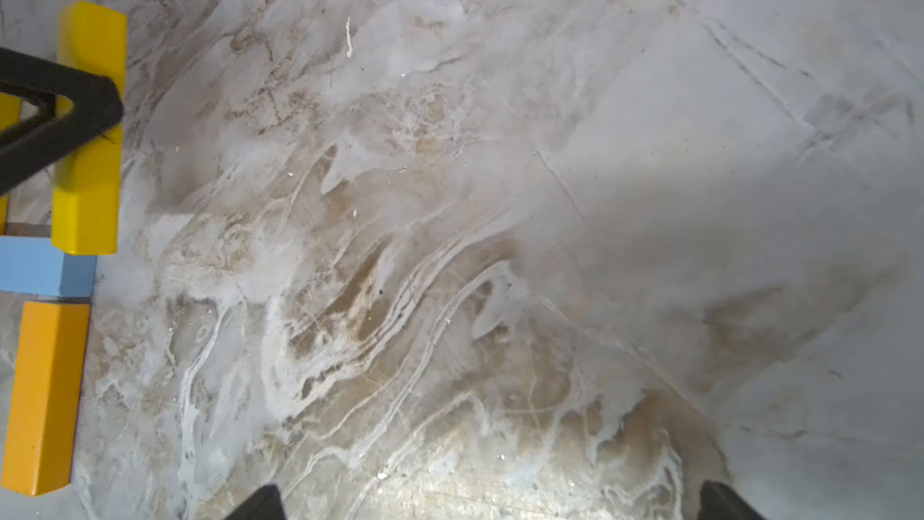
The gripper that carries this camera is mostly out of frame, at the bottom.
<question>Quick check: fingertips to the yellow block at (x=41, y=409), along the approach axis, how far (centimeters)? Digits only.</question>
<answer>10.2</answer>
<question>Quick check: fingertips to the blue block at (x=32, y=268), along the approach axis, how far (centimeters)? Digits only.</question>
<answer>14.1</answer>
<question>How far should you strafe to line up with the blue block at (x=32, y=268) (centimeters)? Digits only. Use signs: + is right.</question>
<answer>-24.7</answer>
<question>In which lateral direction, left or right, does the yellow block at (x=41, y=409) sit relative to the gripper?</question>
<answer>left</answer>
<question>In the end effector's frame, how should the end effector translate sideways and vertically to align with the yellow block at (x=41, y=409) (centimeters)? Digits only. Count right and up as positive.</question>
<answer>[-23.1, -7.5]</answer>
